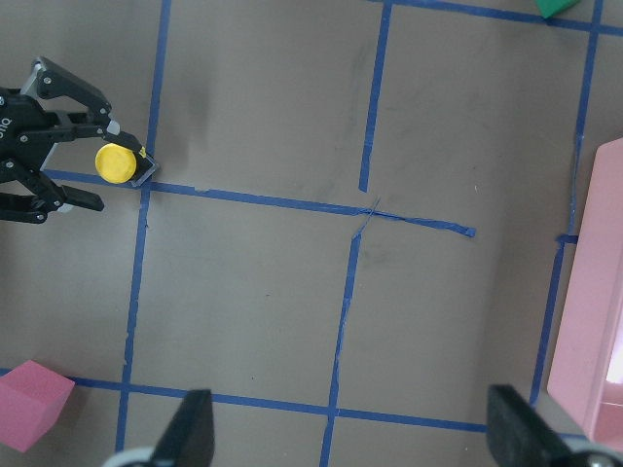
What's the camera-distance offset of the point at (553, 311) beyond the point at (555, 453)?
41.4 cm.

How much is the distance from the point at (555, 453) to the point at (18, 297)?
56.8 cm.

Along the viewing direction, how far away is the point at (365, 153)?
50.7 cm.

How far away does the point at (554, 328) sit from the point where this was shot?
52.5 cm.

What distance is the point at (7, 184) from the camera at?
50.1 cm.

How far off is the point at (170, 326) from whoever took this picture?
52.0 cm.

